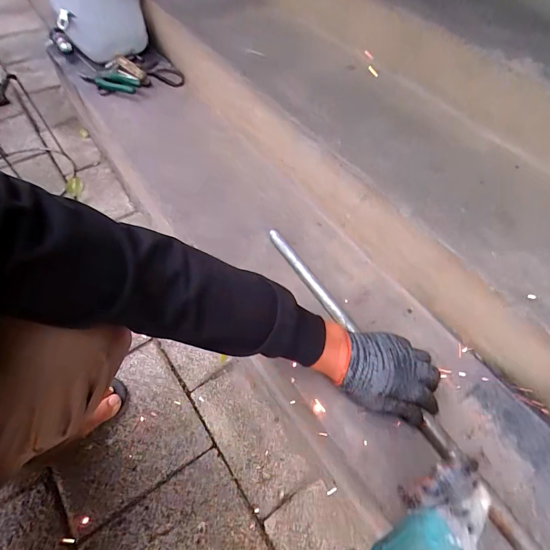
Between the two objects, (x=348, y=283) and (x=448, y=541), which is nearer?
(x=448, y=541)

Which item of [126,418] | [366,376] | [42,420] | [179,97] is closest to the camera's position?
[42,420]

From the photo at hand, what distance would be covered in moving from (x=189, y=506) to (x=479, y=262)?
1.929 feet

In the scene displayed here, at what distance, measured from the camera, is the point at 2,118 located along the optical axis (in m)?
1.137

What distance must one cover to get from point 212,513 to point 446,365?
0.444m

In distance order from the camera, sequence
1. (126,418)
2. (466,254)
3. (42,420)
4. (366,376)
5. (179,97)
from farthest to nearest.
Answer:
(179,97) > (126,418) > (466,254) > (366,376) > (42,420)

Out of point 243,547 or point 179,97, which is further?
point 179,97

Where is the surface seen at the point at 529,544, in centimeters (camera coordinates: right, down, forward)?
(28.8, 30.5, 39.6)

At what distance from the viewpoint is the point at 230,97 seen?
30.99 inches

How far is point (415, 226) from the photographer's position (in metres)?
0.522

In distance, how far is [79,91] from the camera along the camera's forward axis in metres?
0.889

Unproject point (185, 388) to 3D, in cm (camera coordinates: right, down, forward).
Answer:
(-17.5, 22.2, 68.4)

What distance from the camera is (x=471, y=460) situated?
14.31 inches

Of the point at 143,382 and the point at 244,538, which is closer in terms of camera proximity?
the point at 244,538

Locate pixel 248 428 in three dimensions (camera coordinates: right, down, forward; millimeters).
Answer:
(-48, 283, 645)

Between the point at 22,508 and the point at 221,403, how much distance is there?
0.353 meters

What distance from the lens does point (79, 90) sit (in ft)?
2.920

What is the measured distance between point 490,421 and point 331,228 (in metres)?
0.394

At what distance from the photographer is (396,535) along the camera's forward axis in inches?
14.34

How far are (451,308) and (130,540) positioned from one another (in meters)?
0.619

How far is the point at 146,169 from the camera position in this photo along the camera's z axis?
2.622 ft

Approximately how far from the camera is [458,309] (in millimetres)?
525

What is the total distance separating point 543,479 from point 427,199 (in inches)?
16.03
